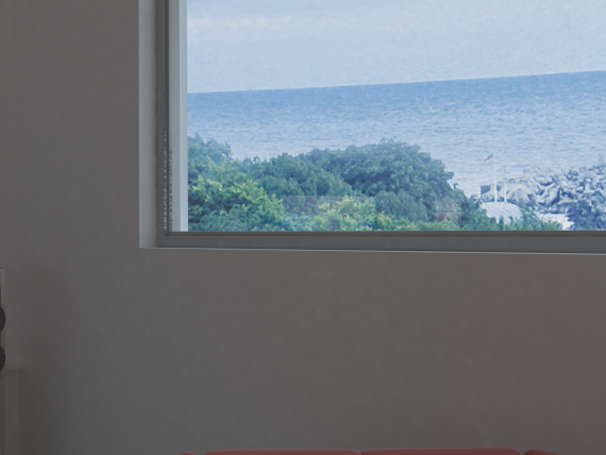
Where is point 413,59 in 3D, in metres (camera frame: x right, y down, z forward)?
(0.39, -0.60, 3.34)

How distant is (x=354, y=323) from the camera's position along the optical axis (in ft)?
11.0

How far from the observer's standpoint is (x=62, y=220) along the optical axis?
4.43 meters

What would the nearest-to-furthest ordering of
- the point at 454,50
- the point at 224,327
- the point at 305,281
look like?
the point at 454,50
the point at 305,281
the point at 224,327

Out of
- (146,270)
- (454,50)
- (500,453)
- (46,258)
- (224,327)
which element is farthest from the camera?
(46,258)

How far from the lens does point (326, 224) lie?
3.60m

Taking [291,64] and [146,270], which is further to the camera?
[146,270]

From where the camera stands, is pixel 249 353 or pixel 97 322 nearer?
pixel 249 353

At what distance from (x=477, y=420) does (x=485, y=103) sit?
1.04 meters

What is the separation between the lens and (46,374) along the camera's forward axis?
451cm

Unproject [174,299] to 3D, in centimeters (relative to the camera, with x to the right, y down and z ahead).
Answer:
(-53, 30, 395)

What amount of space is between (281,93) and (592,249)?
1406mm

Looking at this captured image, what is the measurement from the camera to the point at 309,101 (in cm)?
364

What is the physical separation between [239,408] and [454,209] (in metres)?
1.18

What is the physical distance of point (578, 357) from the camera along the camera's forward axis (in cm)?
285

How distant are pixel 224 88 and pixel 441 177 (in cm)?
112

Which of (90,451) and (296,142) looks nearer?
(296,142)

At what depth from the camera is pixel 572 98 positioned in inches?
117

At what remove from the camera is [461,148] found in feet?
10.6

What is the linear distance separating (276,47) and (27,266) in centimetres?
177

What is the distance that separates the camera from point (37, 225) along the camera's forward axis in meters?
4.55

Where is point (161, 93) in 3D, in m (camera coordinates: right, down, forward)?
(-0.63, -0.60, 4.14)

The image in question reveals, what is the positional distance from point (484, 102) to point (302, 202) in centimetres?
86
